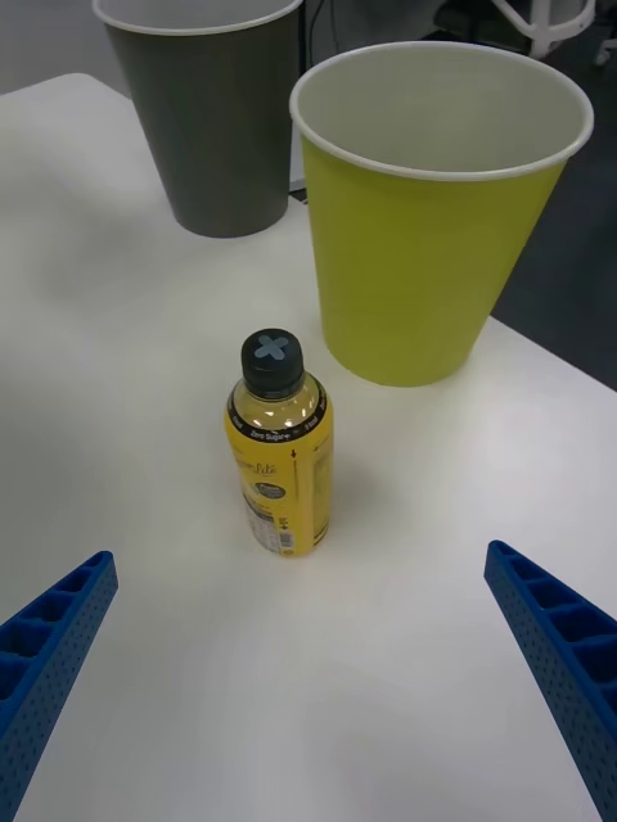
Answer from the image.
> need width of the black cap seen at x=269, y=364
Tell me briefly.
roughly 2.9cm
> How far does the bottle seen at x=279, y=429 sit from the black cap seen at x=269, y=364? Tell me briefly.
Around 3.9cm, point to point.
